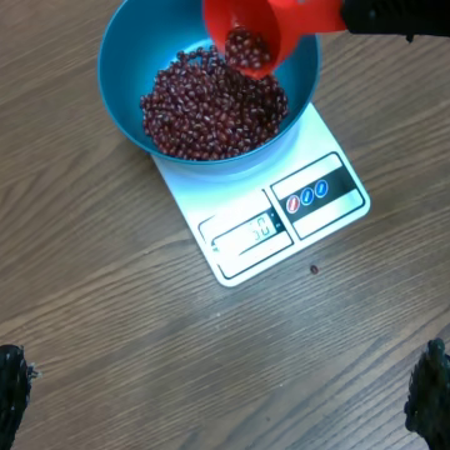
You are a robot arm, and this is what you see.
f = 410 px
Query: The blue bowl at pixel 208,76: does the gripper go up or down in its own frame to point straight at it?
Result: Up.
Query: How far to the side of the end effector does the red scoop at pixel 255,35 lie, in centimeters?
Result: Right: 1.8 centimeters.
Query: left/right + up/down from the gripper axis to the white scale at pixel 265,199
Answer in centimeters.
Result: Right: 3.4 centimeters, down: 6.5 centimeters.
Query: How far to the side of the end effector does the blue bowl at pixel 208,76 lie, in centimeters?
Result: Left: 1.7 centimeters.
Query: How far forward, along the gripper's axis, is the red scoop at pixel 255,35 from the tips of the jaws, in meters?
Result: 0.202 meters.
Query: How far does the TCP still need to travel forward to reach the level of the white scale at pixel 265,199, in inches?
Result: 10.4 inches.
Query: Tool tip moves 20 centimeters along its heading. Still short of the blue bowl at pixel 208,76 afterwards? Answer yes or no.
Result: Yes.
